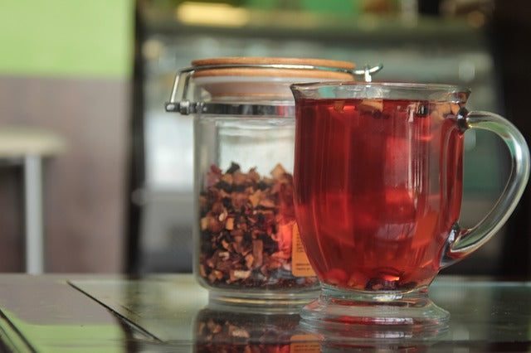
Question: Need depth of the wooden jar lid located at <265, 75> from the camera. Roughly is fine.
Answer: 0.84 m.

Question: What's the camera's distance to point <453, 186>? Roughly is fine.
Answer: 0.77 m.

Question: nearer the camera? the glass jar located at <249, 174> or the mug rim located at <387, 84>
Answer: The mug rim.

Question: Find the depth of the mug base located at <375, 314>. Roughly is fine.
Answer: 0.75 m.

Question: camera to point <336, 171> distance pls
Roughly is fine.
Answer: 0.75 m.

